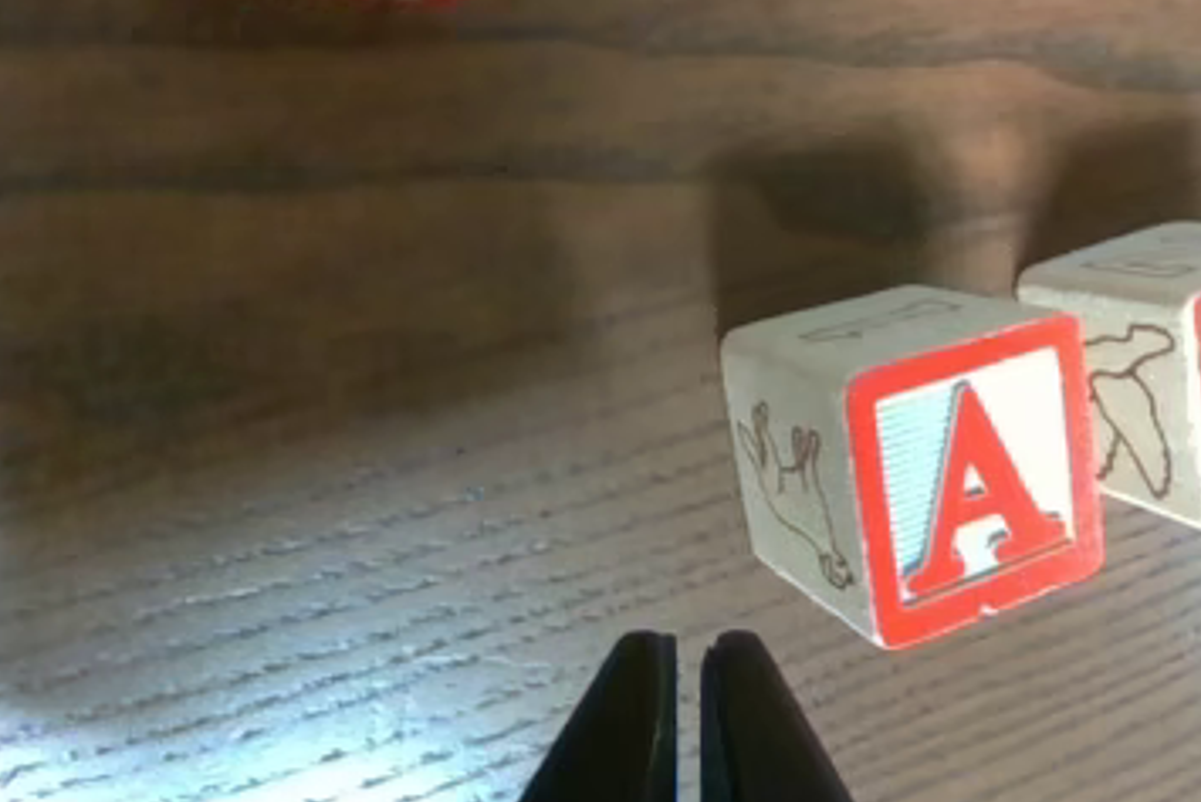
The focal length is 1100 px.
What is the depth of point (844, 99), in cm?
13.6
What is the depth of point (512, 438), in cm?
12.5
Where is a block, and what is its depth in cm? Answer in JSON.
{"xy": [901, 387], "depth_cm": 10.8}
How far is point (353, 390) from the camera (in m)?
0.117
